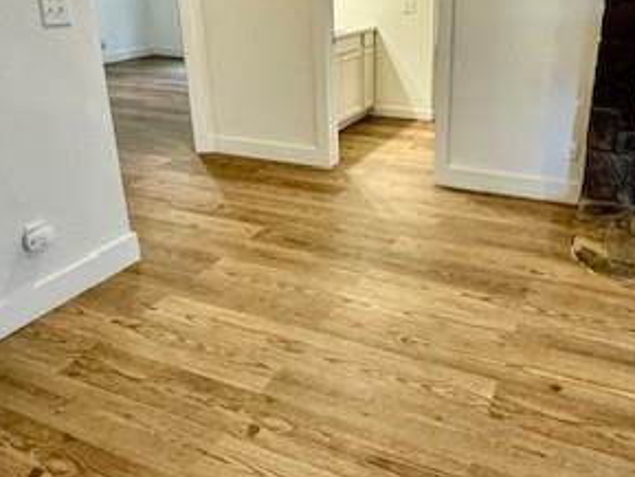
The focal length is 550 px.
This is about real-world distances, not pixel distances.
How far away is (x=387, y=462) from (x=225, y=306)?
101 cm

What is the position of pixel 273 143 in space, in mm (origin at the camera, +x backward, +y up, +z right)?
(-3984, 708, -290)

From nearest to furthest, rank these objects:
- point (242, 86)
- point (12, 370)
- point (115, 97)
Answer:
point (12, 370) → point (242, 86) → point (115, 97)

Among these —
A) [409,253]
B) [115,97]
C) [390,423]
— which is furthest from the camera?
[115,97]

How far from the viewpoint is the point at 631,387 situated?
178 centimetres

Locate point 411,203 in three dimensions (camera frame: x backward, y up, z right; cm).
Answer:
(-324, 23, 58)

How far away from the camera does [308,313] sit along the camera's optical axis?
231 centimetres

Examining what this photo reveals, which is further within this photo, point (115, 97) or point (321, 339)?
point (115, 97)

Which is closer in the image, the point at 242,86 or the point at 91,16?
the point at 91,16

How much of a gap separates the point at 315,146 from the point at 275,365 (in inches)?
83.2

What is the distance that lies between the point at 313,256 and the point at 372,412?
1050mm

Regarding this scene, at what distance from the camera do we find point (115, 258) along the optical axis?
2.64 metres

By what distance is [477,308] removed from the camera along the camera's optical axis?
2.25 metres

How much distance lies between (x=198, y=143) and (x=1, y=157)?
7.26 ft

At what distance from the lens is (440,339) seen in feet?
6.87

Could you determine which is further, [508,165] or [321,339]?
[508,165]

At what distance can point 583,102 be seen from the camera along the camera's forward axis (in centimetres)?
280

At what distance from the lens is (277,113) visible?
12.7ft

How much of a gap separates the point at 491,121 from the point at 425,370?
1.75 metres

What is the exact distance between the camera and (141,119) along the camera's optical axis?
5265 millimetres

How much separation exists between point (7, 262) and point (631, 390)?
7.42 ft

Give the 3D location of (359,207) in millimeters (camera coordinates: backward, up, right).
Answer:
(-3229, 200, 268)

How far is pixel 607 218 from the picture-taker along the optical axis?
2.71 m
